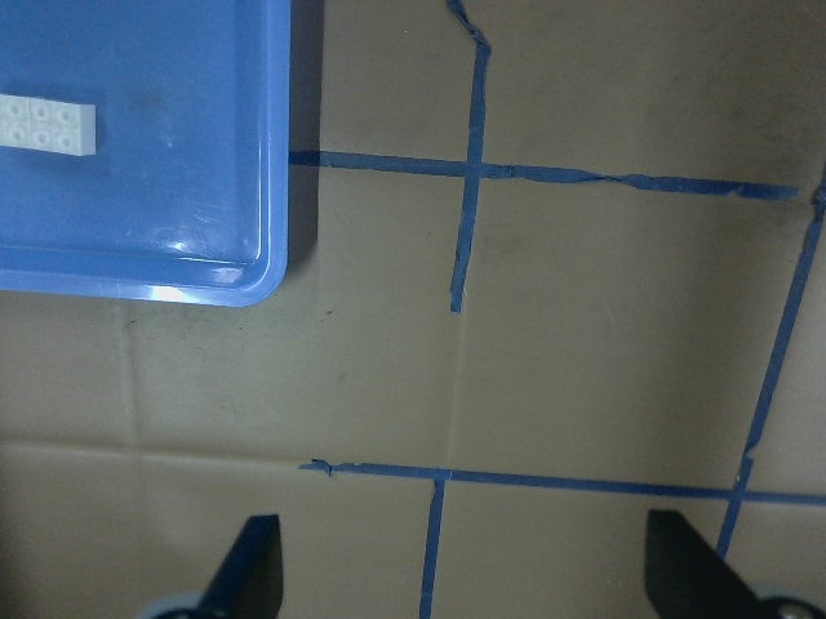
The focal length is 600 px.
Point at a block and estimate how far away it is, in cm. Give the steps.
Position in the image: (47, 127)
Edge pixels: (44, 150), (50, 101)
Apparent span = sqrt((50 - 44)^2 + (150 - 101)^2) = 49 px
Real span: about 3.2 cm
Depth = focal length * real span / apparent span = 600 * 3.2 / 49 = 39.2 cm
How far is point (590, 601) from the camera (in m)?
0.52
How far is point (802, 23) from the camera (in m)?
0.37
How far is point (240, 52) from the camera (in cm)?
38.5
